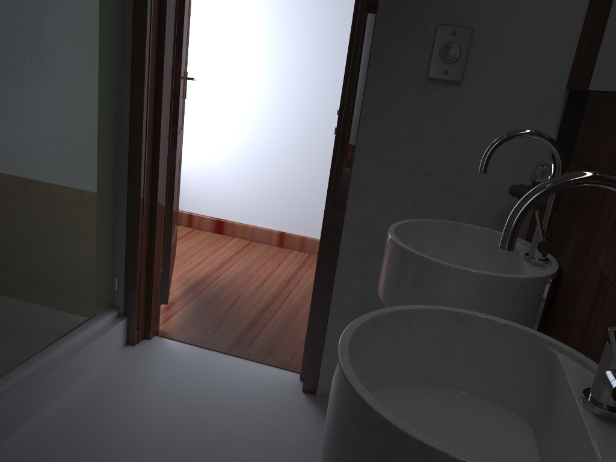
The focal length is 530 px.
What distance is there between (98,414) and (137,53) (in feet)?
4.22

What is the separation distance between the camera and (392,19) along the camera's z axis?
169 centimetres

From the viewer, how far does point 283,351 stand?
7.86 feet

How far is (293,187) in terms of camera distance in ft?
11.8

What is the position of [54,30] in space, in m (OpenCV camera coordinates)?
(-0.76, -0.60, 1.61)

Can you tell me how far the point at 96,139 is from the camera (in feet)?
6.26

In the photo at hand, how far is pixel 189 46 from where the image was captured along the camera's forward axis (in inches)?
139

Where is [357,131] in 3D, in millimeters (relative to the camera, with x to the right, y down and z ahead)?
(168, -337, 1803)

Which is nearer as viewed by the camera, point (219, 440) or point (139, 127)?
point (219, 440)

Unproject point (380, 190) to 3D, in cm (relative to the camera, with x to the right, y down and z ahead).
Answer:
(25, -14, 184)

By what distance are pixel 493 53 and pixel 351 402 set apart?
1.33m

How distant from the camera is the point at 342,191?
6.14 feet

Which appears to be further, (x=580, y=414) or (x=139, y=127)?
(x=139, y=127)

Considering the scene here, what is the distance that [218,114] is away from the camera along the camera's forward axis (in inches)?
141

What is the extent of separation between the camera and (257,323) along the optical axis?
103 inches

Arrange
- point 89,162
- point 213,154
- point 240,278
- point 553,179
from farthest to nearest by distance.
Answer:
point 213,154 > point 240,278 > point 89,162 > point 553,179

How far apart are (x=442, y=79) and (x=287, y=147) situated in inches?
76.0

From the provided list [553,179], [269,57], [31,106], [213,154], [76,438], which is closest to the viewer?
[553,179]

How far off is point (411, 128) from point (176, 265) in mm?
1877

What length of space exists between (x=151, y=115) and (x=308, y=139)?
1569 millimetres

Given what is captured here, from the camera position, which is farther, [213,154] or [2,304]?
[213,154]

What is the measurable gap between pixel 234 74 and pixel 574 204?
2681 millimetres

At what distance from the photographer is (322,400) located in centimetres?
209
